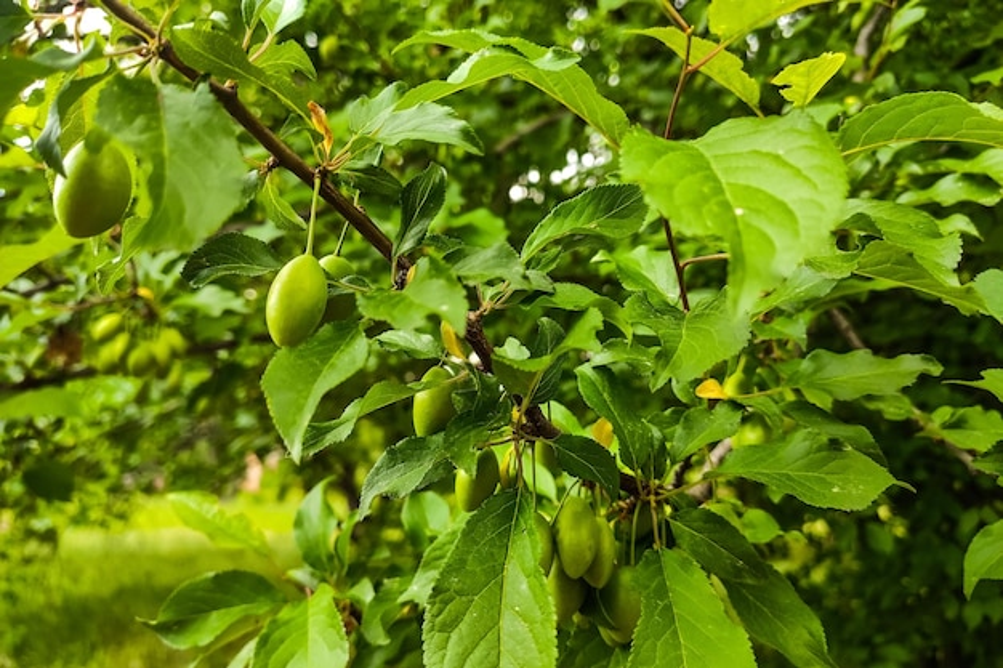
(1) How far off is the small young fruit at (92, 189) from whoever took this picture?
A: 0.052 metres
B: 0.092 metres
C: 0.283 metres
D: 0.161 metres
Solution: C: 0.283 metres
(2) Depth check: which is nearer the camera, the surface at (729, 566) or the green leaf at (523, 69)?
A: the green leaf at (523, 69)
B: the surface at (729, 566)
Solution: A: the green leaf at (523, 69)
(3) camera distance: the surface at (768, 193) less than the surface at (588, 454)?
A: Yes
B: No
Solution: A: Yes
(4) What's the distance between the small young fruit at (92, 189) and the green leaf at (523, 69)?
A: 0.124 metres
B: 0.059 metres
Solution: A: 0.124 metres
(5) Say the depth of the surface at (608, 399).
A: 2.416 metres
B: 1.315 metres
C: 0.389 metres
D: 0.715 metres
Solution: C: 0.389 metres
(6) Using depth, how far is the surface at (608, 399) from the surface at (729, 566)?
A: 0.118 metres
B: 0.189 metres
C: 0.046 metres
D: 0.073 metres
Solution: D: 0.073 metres
